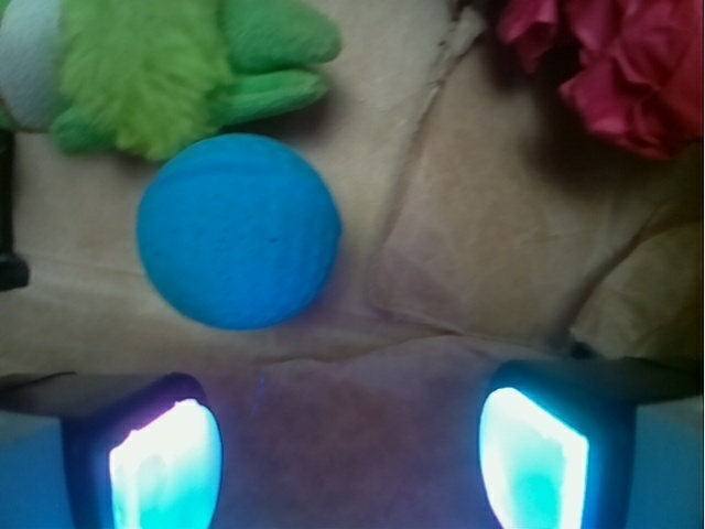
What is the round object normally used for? Playing, throwing or bouncing.
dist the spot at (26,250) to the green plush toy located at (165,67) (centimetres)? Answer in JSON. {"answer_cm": 7.3}
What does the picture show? A blue ball lies on a creased brown surface near a fuzzy green toy and a crumpled red object, with two brightly lit gripper fingers at the bottom.
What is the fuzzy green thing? It looks like a plush toy.
